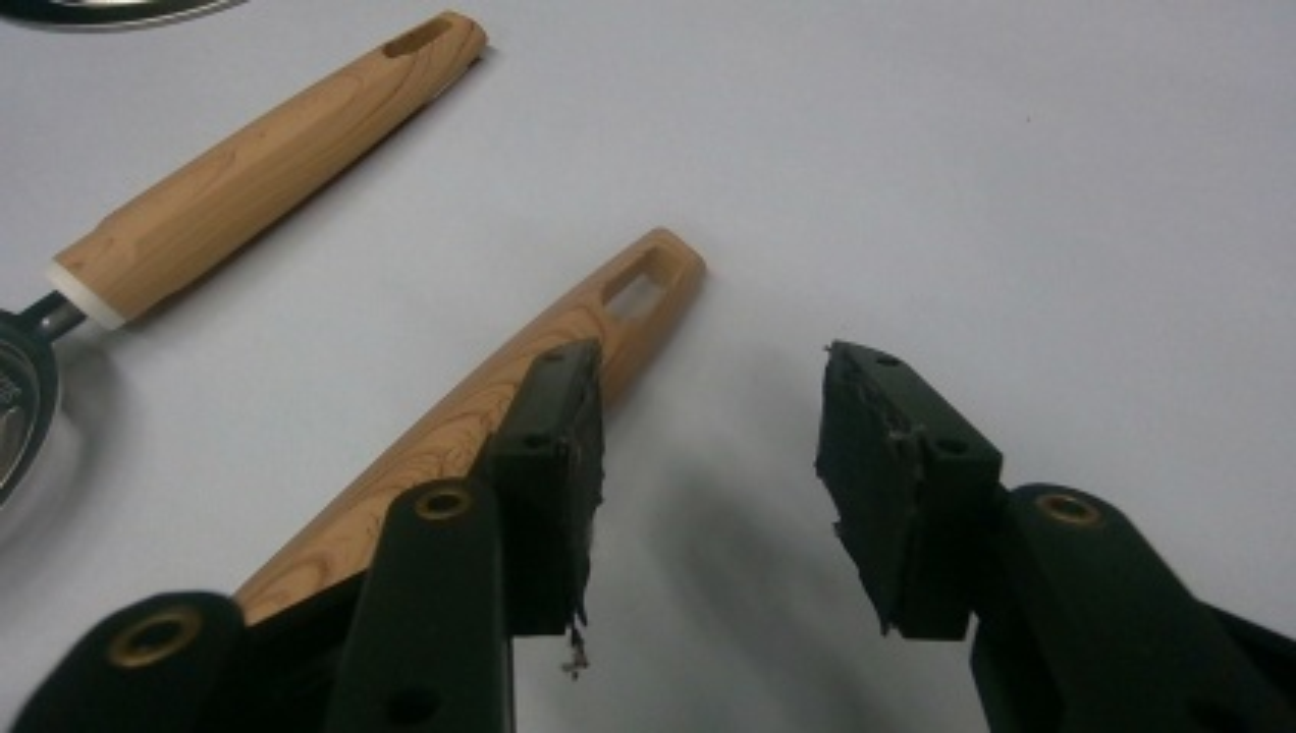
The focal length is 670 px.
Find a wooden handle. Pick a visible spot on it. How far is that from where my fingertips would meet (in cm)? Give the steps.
Where the fingertips would meet: at (699, 404), depth ≈ 11.2 cm
Wooden handle: at (191, 221), depth ≈ 14.8 cm
Ahead = object depth − fingertip depth = 14.8 − 11.2 = 3.6 cm
Right of the fingertips ≈ -11.1 cm
Down from the fingertips ≈ -3.9 cm
Total distance = √(ahead² + right² + down²) = √(3.6² + (-11.1)² + (-3.9)²) = 12.3 cm
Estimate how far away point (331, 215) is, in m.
0.17
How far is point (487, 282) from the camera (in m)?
0.16
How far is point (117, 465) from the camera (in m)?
0.14
